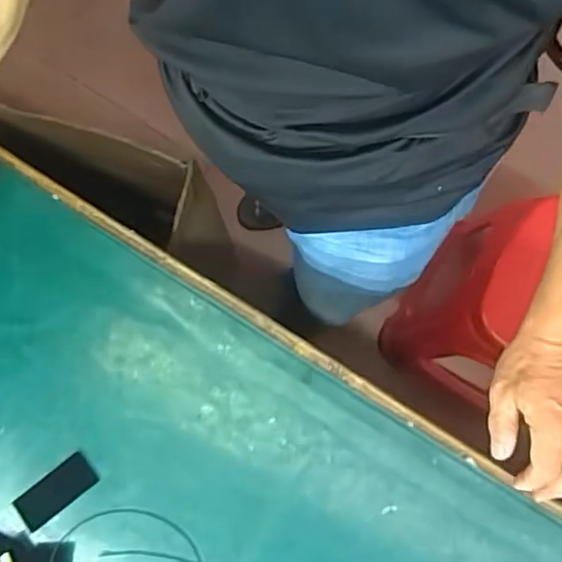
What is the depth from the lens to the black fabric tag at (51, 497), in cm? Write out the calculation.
Opposite edges: (20, 519), (90, 463)
Real size across the line of sight ≈ 8.1 cm
Size in the image = √((90 − 20)² + (519 − 463)²) = 90 px
Focal length ≈ 580 px
Depth = focal length × real size ÷ size in the image = 580 × 8.1 ÷ 90 = 52.2 cm
